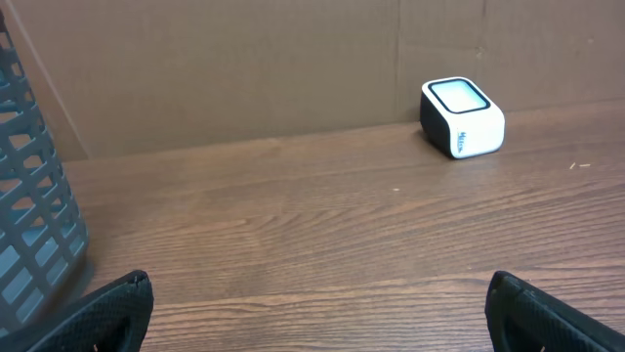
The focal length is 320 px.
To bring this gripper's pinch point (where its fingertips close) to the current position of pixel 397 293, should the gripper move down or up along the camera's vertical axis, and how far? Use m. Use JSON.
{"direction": "down", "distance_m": 0.072}

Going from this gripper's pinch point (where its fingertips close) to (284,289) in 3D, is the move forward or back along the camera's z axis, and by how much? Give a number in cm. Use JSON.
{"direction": "forward", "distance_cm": 21.0}

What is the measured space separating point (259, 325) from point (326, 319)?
5.9cm

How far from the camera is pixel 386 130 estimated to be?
598 mm

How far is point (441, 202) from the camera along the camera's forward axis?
393 mm

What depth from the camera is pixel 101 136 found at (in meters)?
0.641

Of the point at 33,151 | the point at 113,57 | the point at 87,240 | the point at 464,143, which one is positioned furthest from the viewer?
the point at 113,57

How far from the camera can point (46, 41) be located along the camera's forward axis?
554 mm

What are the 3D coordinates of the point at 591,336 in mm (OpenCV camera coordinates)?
(54, 31, 61)

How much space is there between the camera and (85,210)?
47.1 cm

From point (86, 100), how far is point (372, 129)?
0.556 metres

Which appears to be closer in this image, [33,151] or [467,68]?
[33,151]

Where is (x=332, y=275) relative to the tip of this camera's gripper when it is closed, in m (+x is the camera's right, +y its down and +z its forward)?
(0.019, 0.063, 0.219)

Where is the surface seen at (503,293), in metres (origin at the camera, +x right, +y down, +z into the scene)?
(0.049, 0.030, 0.081)

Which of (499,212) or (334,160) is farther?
(334,160)

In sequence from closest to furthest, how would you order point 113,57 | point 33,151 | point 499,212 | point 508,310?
point 508,310 → point 33,151 → point 499,212 → point 113,57

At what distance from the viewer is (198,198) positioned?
46.3 centimetres

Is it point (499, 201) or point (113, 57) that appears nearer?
point (499, 201)

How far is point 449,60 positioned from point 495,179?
25.7 centimetres

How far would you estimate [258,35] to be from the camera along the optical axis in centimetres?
54.8

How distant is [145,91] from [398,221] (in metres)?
0.523

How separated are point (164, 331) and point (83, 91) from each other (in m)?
0.536

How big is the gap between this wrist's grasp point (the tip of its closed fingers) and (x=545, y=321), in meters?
0.058

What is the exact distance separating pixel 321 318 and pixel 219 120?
18.17 inches

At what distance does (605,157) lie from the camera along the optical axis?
438mm

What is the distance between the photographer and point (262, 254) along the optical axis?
35.0cm

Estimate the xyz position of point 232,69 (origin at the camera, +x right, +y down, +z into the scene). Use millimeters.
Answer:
(-148, -196, 577)
